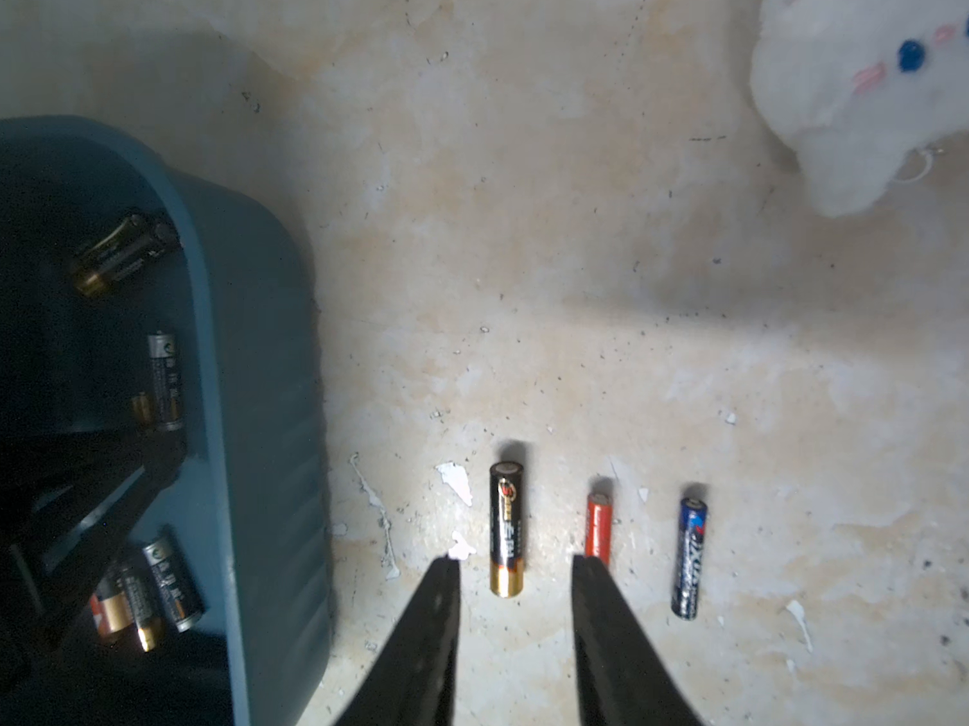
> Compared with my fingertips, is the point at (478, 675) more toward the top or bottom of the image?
Bottom
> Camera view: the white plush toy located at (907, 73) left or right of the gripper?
Right
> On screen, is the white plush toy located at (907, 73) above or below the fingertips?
Above
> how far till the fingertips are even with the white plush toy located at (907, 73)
~68 millimeters
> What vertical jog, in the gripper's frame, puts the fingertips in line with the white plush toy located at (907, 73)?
95 millimeters up
